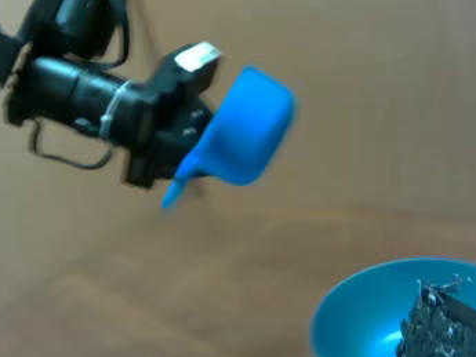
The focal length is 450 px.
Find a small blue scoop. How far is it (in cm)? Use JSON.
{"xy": [231, 155], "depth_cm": 30.8}
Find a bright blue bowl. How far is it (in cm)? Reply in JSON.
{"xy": [366, 306], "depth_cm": 43.3}
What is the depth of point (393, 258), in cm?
62.0
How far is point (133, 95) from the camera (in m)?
0.34
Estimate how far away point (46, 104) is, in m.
0.35
